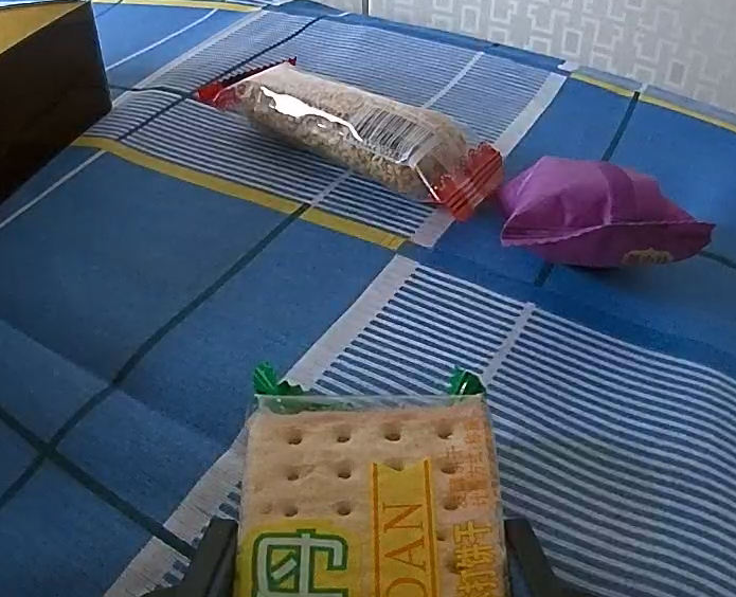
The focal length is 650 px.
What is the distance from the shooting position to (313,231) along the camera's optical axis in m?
0.198

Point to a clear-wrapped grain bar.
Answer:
(361, 131)

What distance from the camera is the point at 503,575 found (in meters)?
0.097

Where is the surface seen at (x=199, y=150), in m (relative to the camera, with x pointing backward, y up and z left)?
(-0.238, 0.057, 0.063)

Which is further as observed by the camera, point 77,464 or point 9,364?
point 9,364

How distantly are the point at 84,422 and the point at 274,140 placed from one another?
0.446 feet

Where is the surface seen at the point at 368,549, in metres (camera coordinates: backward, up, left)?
(-0.100, -0.041, 0.000)

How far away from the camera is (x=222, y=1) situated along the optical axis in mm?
367

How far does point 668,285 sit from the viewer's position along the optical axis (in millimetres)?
180

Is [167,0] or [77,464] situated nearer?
[77,464]

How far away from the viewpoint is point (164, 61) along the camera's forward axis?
0.307 meters

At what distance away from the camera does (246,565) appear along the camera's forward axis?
0.099 metres

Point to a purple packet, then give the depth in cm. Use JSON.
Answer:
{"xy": [593, 215], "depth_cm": 15.3}

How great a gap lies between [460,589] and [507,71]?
0.817 ft

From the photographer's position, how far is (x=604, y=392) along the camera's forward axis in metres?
0.151

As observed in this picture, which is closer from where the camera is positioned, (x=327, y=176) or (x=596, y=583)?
(x=596, y=583)

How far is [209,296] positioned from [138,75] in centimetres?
18.0

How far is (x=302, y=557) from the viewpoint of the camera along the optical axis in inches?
3.91
